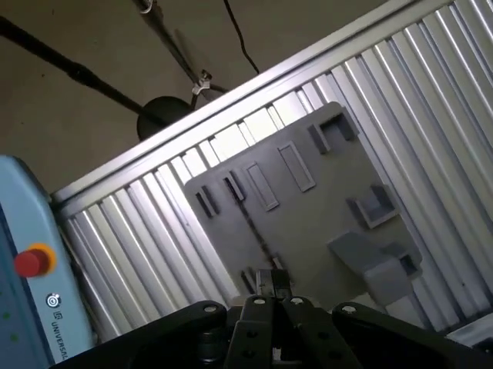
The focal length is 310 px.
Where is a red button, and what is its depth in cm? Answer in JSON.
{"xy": [31, 263], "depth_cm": 31.6}
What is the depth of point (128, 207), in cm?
37.1
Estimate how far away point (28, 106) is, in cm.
117.7
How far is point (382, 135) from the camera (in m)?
0.356
